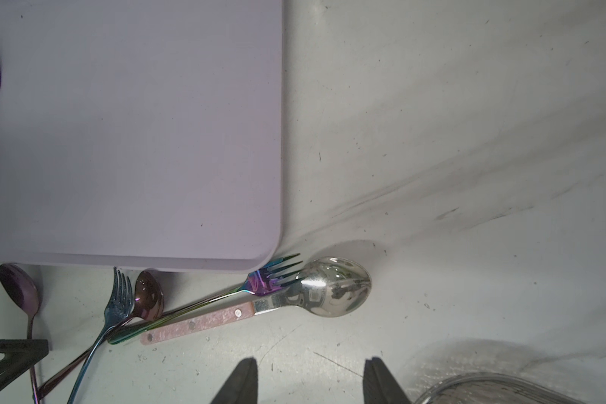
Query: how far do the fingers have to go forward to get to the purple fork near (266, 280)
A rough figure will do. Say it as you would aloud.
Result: One hundred two millimetres.
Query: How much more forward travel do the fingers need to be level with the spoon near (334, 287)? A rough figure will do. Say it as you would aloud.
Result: Seventy-five millimetres.
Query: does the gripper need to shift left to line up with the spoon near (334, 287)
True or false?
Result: False.
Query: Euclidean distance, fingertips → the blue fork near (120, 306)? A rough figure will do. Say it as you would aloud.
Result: Two hundred twenty-three millimetres.
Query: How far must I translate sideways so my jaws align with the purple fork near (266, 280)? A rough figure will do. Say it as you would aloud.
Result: Left by thirty-nine millimetres.
